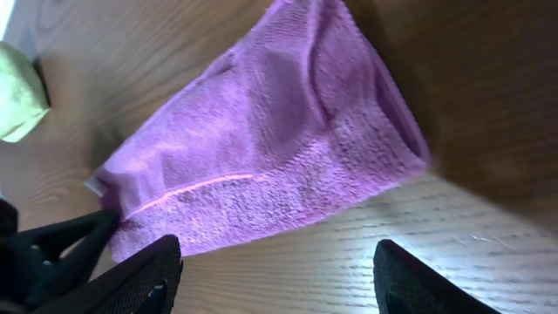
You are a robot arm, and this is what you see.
From the end effector's own viewpoint, up or down to point at the cloth at (271, 149)?
up
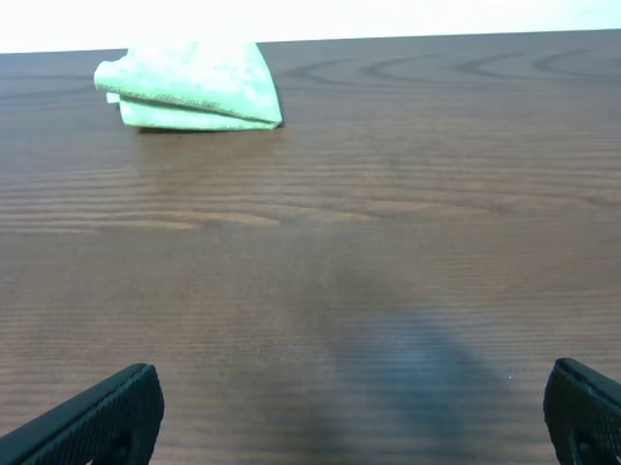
From the end effector's own viewpoint, up or down to point at the folded green cloth at (194, 85)?
up
